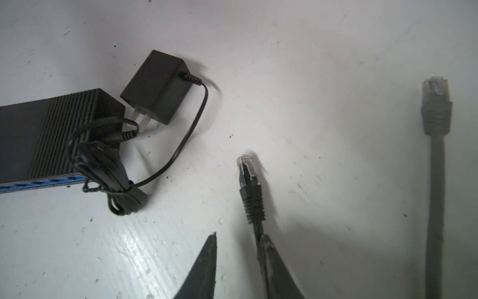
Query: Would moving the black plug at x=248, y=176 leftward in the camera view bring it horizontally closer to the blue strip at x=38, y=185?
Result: yes
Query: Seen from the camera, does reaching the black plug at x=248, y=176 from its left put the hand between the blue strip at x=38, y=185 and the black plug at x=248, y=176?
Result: yes
